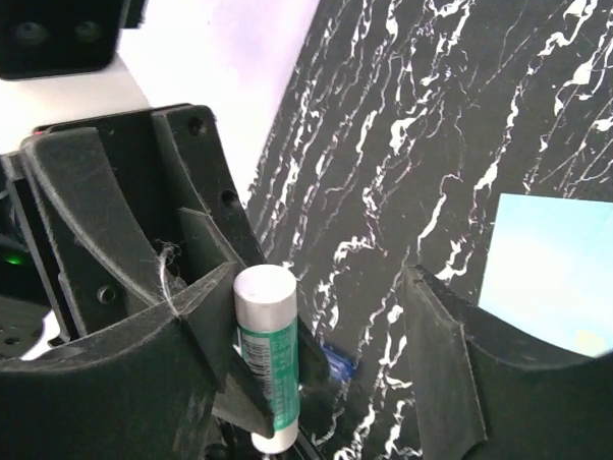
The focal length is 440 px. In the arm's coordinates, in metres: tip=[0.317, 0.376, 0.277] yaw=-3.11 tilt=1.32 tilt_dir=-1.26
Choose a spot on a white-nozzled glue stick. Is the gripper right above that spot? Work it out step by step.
White-nozzled glue stick: pixel (266, 282)
Spot straight below the gripper: (589, 319)
Error right in the picture ≈ -0.004 m
Error up in the picture ≈ -0.005 m, after correcting for the viewing angle (in raw pixels, the point is above the landing spot)
Picture right, in the arm's axes = (cos(yaw), sin(yaw)) = (cos(-3.11), sin(-3.11)) = (-1.000, -0.032)
Picture up, in the arm's axes = (-sin(yaw), cos(yaw)) = (0.032, -1.000)
Move = error right × picture right + error up × picture up = -0.004 × (-1.000, -0.032) + (-0.005) × (0.032, -1.000) = (0.004, 0.005) m
New position = tip + move = (0.317, 0.376) + (0.004, 0.005) = (0.321, 0.381) m
Length of the move = √(0.004² + 0.005²) = 0.006 m
Lined up (within 0.02 m)? 0.006 < 0.02, so yes
